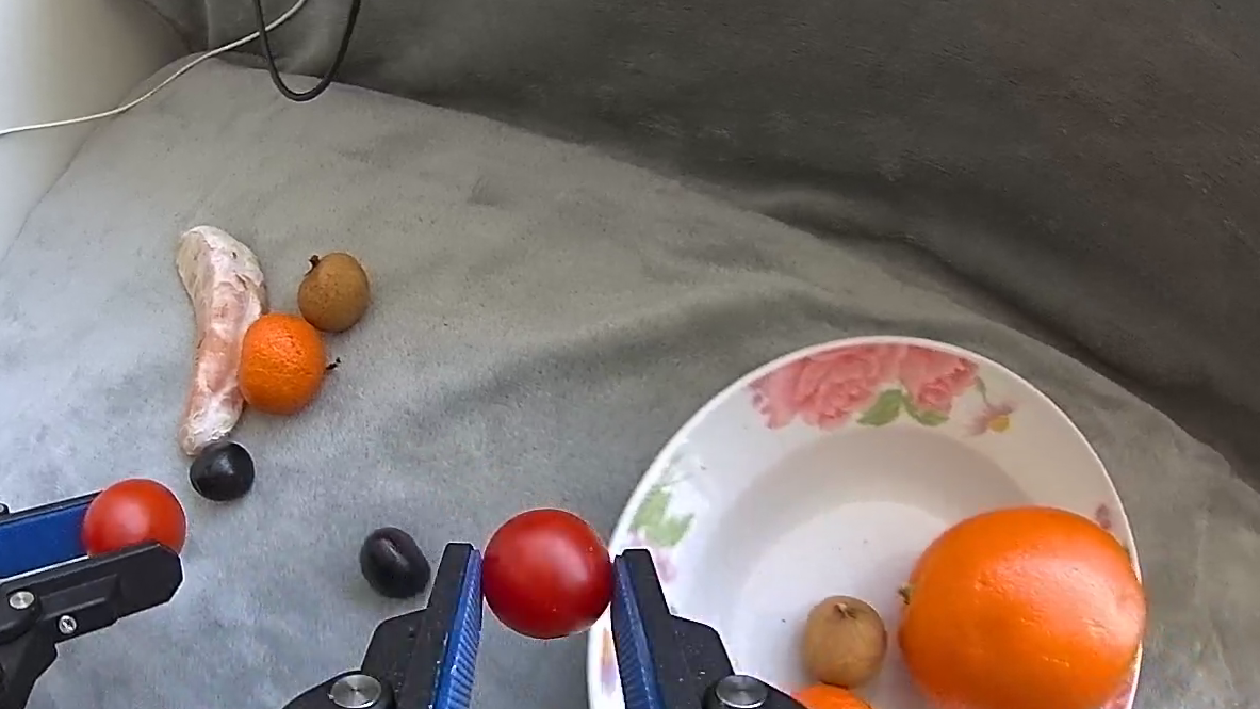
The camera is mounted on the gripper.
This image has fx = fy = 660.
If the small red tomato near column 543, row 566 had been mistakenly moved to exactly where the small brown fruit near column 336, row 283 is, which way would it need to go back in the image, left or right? right
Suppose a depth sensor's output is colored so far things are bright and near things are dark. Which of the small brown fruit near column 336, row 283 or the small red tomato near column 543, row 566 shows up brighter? the small brown fruit
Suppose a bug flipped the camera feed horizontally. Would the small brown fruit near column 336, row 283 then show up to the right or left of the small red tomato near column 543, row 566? right
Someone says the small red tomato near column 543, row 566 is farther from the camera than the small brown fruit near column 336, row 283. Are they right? no
